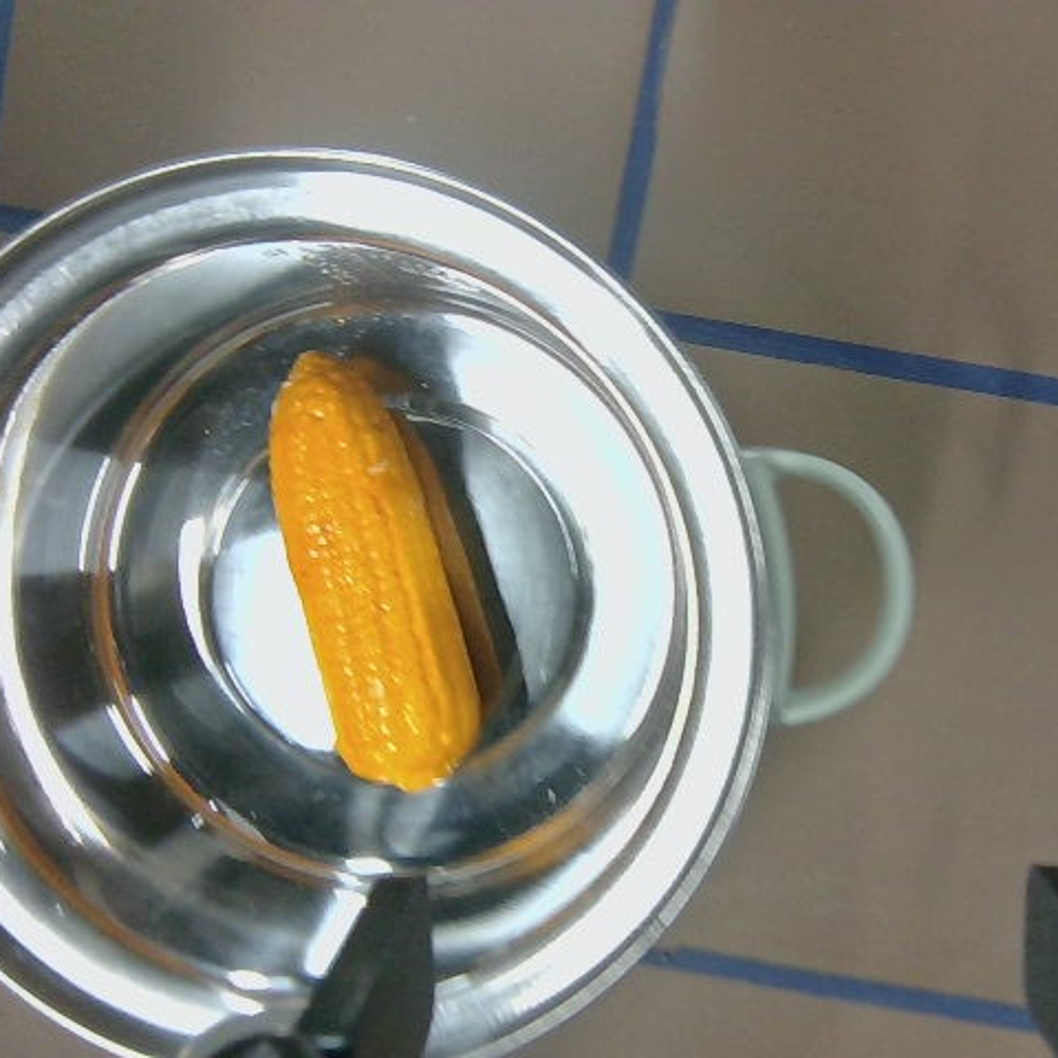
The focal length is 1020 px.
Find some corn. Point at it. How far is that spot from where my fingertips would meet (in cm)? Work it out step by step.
Where the fingertips would meet: at (723, 905), depth: about 16.0 cm
Corn: at (371, 576), depth: about 30.1 cm
Ahead = object depth - fingertip depth = 30.1 - 16.0 = 14.1 cm
Right of the fingertips: about -9.5 cm
Down from the fingertips: about -4.4 cm
Distance = sqrt(ahead^2 + right^2 + down^2) = sqrt(14.1^2 + (-9.5)^2 + (-4.4)^2) = 17.6 cm
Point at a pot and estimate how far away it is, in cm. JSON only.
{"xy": [710, 571], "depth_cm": 25.4}
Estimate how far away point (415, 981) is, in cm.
11.7
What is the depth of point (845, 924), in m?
0.39
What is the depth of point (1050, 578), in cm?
37.4
